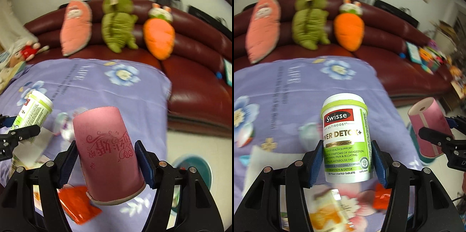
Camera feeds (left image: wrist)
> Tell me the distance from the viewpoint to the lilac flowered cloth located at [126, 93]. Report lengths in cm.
36.7 centimeters
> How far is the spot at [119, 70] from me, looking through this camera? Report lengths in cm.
44.0 centimeters
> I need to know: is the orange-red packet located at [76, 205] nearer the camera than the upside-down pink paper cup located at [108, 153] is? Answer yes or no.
no
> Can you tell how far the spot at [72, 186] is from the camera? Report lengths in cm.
20.7 centimeters
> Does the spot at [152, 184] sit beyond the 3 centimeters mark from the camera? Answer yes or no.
yes
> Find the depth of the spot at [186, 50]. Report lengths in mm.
672 millimeters
